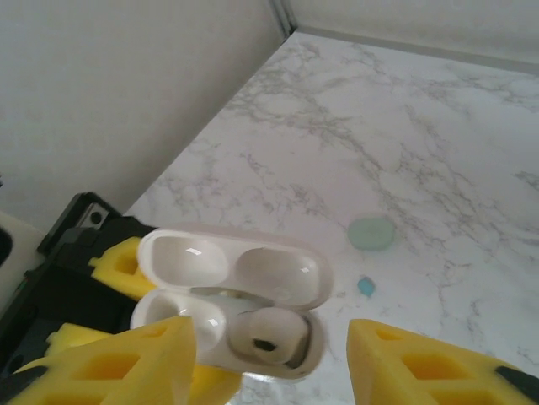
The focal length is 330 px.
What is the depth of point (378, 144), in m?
0.529
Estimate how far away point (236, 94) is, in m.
0.747
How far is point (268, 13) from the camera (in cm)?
78.7
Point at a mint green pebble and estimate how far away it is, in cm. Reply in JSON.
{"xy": [369, 234], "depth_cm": 45.1}
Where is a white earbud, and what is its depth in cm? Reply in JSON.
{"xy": [272, 335], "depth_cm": 9.5}
